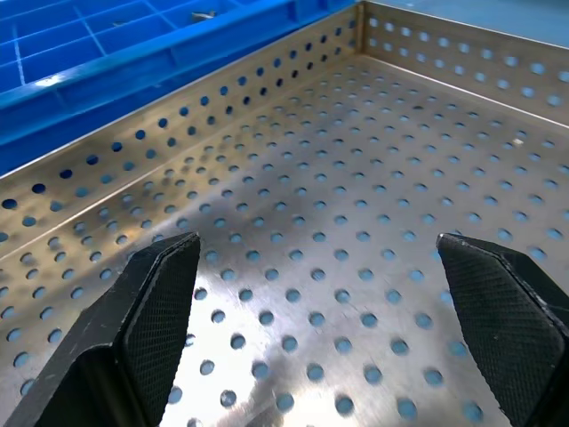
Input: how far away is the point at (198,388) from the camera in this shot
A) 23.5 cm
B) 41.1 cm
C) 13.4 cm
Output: C
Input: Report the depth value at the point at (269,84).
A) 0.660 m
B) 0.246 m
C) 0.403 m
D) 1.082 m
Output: B
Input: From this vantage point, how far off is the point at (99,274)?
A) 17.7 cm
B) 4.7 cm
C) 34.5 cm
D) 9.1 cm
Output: A
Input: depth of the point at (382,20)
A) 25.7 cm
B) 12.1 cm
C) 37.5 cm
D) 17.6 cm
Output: A
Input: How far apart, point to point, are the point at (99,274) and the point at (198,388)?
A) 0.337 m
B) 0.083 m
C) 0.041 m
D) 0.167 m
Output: B
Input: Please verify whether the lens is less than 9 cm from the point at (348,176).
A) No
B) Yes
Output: A
